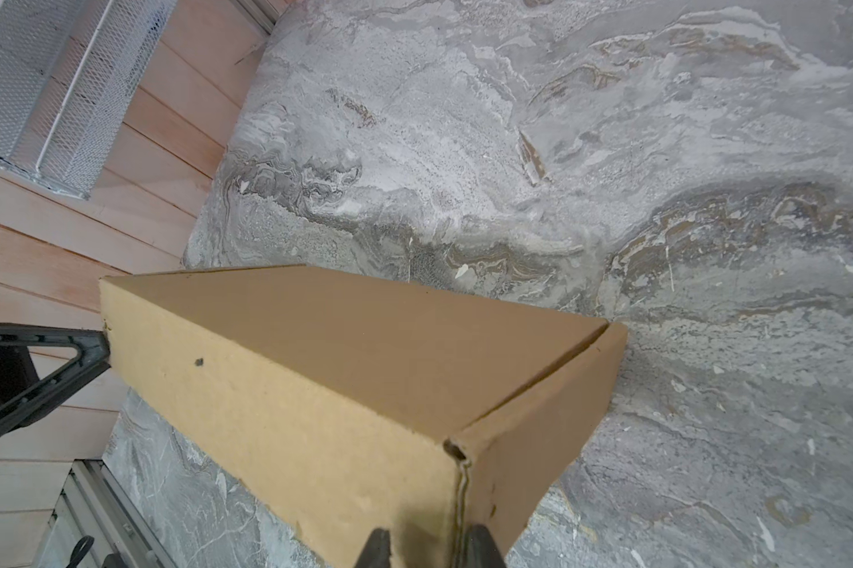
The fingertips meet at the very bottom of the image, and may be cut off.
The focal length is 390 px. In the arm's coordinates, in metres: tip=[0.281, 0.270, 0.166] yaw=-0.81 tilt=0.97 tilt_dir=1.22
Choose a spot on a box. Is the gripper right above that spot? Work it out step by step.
Box: pixel (321, 379)
Where the gripper would land: (422, 547)
Gap right in the image ≈ -0.026 m
Gap up in the image ≈ 0.040 m
Image right, in the arm's axes = (cos(yaw), sin(yaw)) = (cos(-0.81), sin(-0.81)) = (0.689, -0.724)
Image up, in the arm's axes = (-sin(yaw), cos(yaw)) = (0.724, 0.689)
Move = gap right × image right + gap up × image up = -0.026 × (0.689, -0.724) + 0.040 × (0.724, 0.689) = (0.011, 0.046) m
Target = tip + move = (0.281, 0.270) + (0.011, 0.046) = (0.292, 0.316) m
Distance to move = √(0.011² + 0.046²) = 0.047 m
Lined up (within 0.02 m)? 0.047 ≥ 0.02, so no
